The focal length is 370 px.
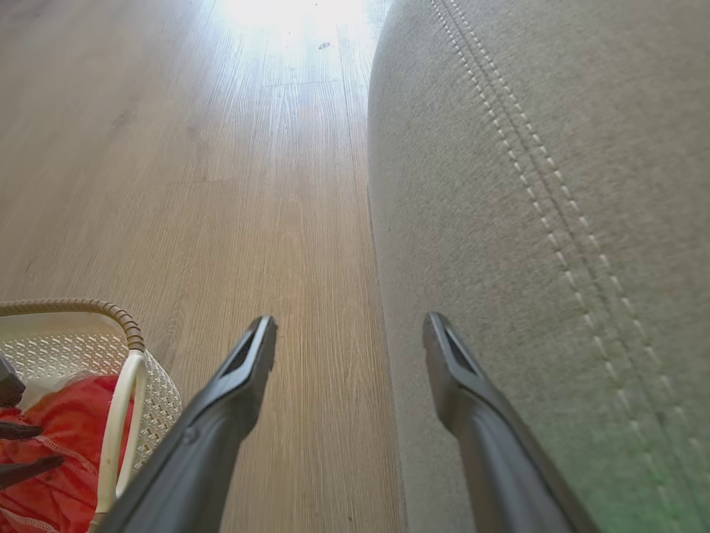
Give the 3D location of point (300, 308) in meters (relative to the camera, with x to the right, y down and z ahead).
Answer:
(-0.069, 0.053, 0.462)

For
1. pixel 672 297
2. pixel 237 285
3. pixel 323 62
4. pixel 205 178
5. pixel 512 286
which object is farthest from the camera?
pixel 323 62

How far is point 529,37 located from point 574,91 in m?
0.040

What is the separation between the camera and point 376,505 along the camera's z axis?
0.339m

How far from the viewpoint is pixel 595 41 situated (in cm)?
12.5

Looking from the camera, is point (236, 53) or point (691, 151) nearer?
point (691, 151)

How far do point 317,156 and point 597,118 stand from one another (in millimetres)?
553

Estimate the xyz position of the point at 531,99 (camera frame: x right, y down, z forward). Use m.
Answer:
(0.063, -0.060, 0.131)

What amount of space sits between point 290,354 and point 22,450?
266 mm

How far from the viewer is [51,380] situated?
351mm

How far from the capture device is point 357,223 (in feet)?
1.776

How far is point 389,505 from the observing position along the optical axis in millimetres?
339

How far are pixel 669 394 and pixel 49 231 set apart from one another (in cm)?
72.6

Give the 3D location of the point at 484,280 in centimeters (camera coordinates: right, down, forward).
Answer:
(4.5, 0.5, 13.0)

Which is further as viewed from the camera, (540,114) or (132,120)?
(132,120)

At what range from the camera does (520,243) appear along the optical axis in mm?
117

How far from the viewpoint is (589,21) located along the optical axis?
131mm

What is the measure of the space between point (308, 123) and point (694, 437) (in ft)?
2.295

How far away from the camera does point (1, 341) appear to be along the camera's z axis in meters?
0.308

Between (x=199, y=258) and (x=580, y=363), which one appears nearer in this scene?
(x=580, y=363)

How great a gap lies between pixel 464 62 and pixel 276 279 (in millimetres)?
371

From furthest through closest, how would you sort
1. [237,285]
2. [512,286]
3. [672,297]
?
[237,285]
[512,286]
[672,297]

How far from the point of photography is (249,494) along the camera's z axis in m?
0.345
